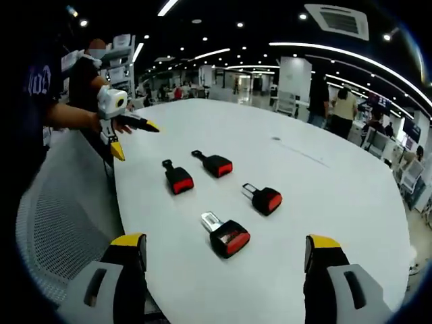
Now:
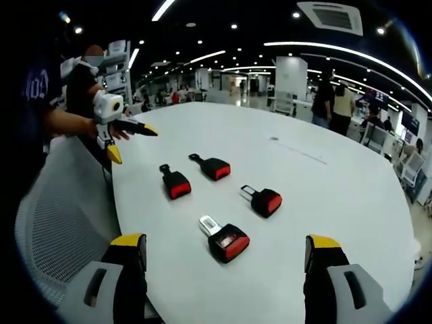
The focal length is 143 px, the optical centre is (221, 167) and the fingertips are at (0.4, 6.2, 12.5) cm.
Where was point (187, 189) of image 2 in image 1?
[189, 185]
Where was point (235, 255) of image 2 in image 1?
[236, 251]
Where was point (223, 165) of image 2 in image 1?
[225, 162]
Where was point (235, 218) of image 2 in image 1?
[237, 215]
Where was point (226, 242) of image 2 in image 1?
[228, 238]
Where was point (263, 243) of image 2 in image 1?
[263, 240]
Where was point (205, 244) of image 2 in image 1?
[207, 240]
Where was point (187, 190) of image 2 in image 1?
[189, 186]
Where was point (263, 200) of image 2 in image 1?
[264, 198]
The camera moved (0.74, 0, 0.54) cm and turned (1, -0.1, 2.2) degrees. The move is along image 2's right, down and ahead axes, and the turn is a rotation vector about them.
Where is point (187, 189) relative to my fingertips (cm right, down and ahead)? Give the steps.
Match in image 1: (189, 185)
Lens distortion: small
Without the rotation = (189, 185) rotated by (-1, 0.1, -2.2) degrees = (190, 189)
Shift in x = 190 − 187 = 3 px, too small to triangulate
Estimated depth ≈ 30.4 cm
Right of the camera ≈ -7.4 cm
Down from the camera ≈ 4.9 cm
Offset = (right, down, depth) − fingertips = (-7.4, 4.9, 30.4) − (0.4, 6.2, 12.5) = (-7.8, -1.3, 17.9) cm
Would the fingertips close on that exact spot? no
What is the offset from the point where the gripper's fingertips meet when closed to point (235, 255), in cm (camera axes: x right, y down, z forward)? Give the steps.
Match in image 1: (236, 251)
Lens distortion: too large to triangulate
Estimated depth ≈ 18.2 cm
Right of the camera ≈ 2.1 cm
Down from the camera ≈ 13.1 cm
Offset = (right, down, depth) − fingertips = (2.1, 13.1, 18.2) − (0.4, 6.2, 12.5) = (1.7, 6.9, 5.7) cm
Would the fingertips close on that exact spot? no
